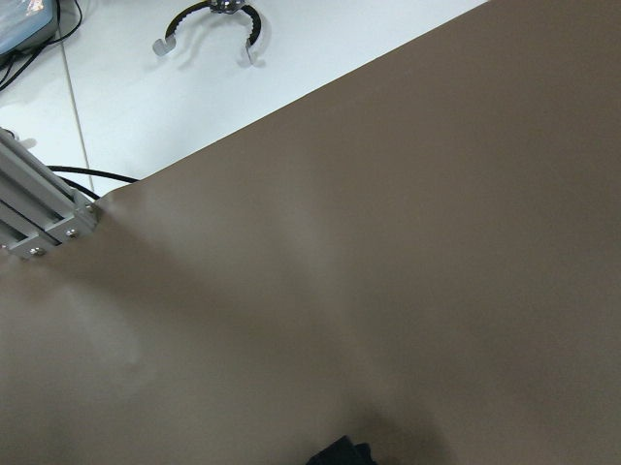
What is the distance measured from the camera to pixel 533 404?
9.78 inches

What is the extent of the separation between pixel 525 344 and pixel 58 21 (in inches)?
32.67

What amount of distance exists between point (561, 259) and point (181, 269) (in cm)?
26.8

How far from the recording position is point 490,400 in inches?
10.03

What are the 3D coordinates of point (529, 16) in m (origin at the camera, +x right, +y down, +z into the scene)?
(0.192, -0.190, 0.395)

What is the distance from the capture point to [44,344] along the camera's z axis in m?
0.349

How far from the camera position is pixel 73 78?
643 millimetres

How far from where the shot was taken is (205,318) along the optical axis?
32.4 cm

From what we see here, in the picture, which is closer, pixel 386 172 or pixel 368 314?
pixel 368 314

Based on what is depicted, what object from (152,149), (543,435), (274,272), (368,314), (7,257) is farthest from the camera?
(152,149)

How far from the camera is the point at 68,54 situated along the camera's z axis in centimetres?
68.0

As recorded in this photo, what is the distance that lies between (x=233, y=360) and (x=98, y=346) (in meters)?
0.112

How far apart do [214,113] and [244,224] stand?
0.221 m

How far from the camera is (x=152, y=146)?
1.724 ft

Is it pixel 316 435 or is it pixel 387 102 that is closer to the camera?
pixel 316 435

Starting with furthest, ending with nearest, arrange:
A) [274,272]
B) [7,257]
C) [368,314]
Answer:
[7,257], [274,272], [368,314]

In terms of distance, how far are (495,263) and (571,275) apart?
4.4 centimetres

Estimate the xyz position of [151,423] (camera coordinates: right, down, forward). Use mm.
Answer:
(-105, 127, 295)

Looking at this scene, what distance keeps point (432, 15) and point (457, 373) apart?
41.9 cm

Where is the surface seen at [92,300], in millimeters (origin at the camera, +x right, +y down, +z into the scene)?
(-174, 56, 357)

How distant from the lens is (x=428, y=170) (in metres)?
0.341

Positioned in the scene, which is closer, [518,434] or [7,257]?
[518,434]

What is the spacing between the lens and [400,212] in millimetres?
328
